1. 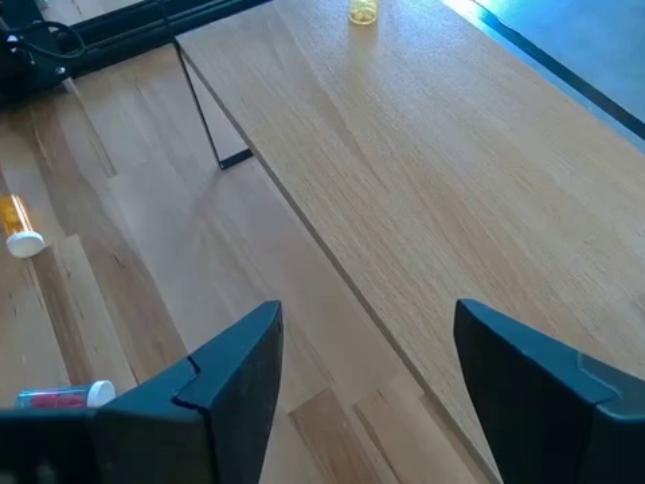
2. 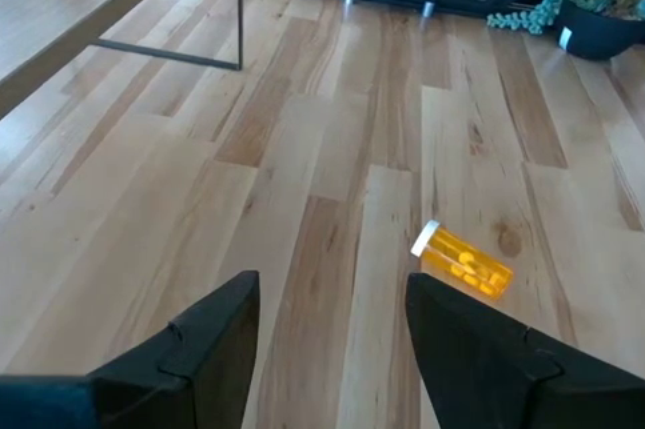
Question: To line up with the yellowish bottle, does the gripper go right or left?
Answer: right

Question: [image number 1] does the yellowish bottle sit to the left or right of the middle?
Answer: left

